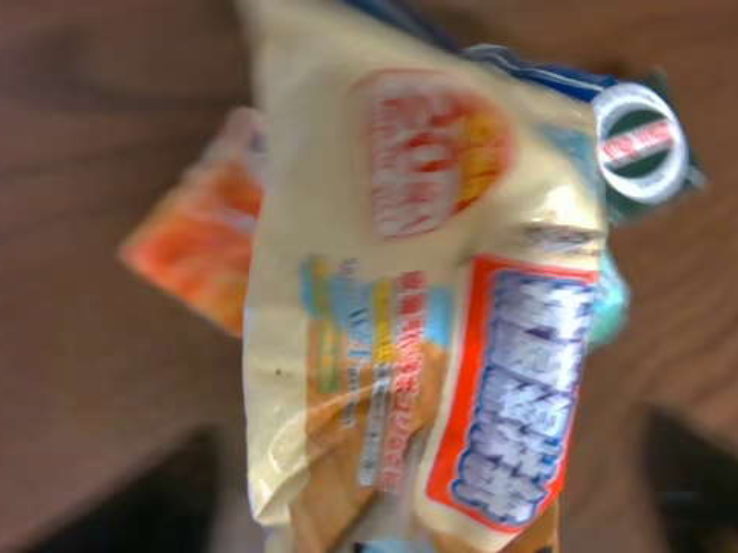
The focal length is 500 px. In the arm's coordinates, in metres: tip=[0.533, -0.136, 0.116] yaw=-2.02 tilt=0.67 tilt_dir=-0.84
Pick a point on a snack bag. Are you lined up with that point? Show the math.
Snack bag: at (429, 246)
Going straight down, the gripper lands at: (361, 423)
Offset right in the picture ~ 0.012 m
Offset up in the picture ~ 0.048 m
Picture right, in the arm's axes = (cos(yaw), sin(yaw)) = (cos(-2.02), sin(-2.02)) = (-0.434, -0.901)
Picture up, in the arm's axes = (-sin(yaw), cos(yaw)) = (0.901, -0.434)
Move = offset right * picture right + offset up * picture up = 0.012 * (-0.434, -0.901) + 0.048 * (0.901, -0.434) = (0.038, -0.032) m
Target = tip + move = (0.533, -0.136) + (0.038, -0.032) = (0.571, -0.168) m
Distance to move = sqrt(0.038**2 + (-0.032)**2) = 0.050 m
Lined up (within 0.02 m)? 0.050 >= 0.02, so no
